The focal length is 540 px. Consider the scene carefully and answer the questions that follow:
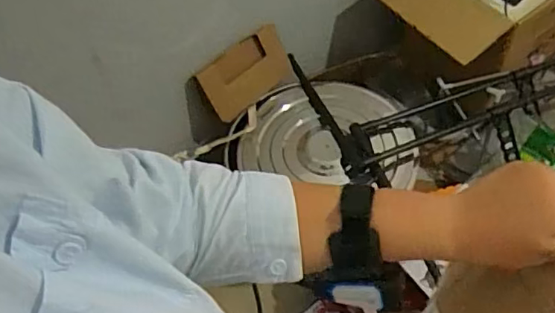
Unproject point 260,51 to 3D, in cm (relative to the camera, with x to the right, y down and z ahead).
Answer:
(-4.0, -24.2, 125.4)

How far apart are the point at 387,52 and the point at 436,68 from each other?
12.5cm

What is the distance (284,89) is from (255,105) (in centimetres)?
8.0

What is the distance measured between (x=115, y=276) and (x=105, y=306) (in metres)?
0.04

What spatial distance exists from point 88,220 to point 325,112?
3.338 feet

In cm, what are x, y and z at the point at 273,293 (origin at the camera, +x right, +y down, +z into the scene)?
(-1.1, 32.7, 129.7)

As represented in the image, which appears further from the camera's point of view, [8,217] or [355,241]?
[355,241]

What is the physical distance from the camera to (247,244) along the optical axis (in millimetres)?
396

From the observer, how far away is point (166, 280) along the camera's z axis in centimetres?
31.4

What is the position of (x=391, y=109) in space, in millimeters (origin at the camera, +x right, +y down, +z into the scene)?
(259, -106, 1229)

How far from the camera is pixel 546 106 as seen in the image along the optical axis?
156.1 cm

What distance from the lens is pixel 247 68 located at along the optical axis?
125.5 centimetres

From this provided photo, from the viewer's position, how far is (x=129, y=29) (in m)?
1.11

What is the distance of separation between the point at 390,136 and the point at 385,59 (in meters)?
0.23

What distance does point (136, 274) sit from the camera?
11.87 inches

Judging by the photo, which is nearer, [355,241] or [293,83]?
[355,241]

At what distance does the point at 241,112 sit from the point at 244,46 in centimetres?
15.2

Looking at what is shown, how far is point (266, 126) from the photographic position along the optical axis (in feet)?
4.12

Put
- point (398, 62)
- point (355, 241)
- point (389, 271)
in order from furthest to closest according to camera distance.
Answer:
point (398, 62) > point (389, 271) > point (355, 241)

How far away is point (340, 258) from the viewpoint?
1.322 ft

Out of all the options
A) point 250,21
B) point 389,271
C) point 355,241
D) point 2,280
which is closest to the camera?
point 2,280

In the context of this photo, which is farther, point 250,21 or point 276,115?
point 250,21

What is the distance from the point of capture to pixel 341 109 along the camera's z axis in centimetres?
125.0
